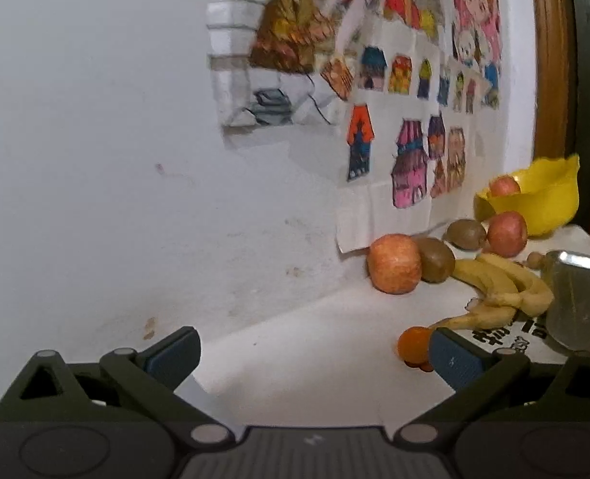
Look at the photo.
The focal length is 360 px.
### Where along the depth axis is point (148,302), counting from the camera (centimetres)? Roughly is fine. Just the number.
25

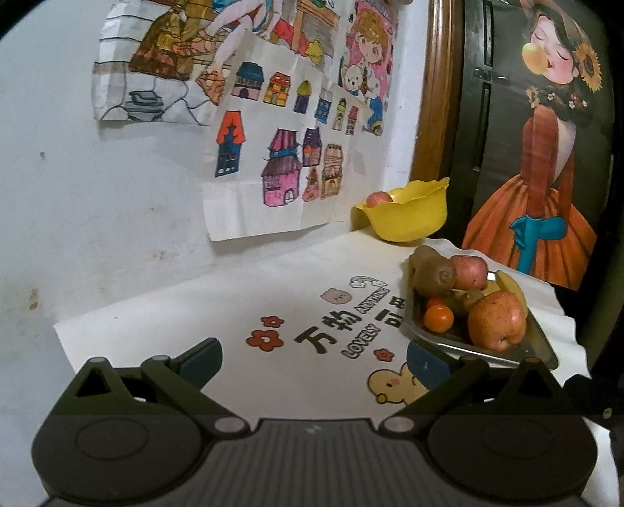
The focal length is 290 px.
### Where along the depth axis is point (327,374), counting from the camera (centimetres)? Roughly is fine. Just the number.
22

